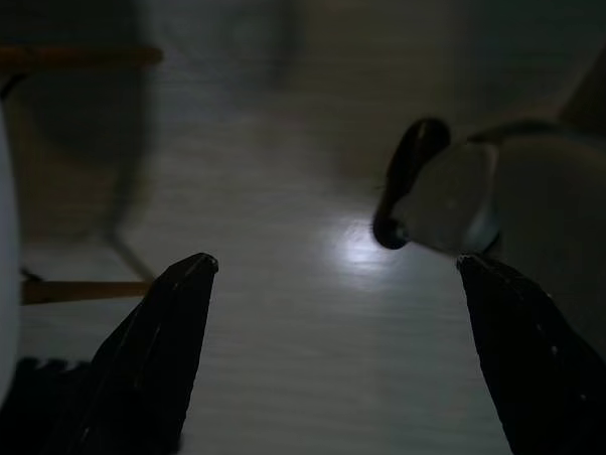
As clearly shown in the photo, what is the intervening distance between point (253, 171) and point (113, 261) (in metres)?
0.281

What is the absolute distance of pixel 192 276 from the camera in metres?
0.090

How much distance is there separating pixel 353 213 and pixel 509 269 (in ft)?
1.705

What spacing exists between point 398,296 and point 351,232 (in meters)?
0.123

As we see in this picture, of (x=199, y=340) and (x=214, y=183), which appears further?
(x=214, y=183)

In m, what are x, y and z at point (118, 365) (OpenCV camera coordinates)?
(-0.031, 0.023, 0.069)

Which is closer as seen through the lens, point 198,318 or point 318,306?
point 198,318

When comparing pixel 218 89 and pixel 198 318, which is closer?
pixel 198 318

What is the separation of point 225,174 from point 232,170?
0.44 inches

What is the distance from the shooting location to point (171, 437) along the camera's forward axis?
0.259 feet

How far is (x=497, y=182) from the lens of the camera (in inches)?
8.41

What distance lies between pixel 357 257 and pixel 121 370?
572 millimetres

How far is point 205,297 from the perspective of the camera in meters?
0.102

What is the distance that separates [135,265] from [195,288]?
632mm

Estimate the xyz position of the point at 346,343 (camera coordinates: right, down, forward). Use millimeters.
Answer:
(70, 186, 658)

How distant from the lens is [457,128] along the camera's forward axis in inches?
22.62

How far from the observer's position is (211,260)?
109mm

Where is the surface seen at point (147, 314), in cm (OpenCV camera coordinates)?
(-2.9, 1.6, 7.8)

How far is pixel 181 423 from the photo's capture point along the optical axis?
3.34 inches

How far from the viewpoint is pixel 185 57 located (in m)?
0.588

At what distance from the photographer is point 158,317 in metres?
0.077
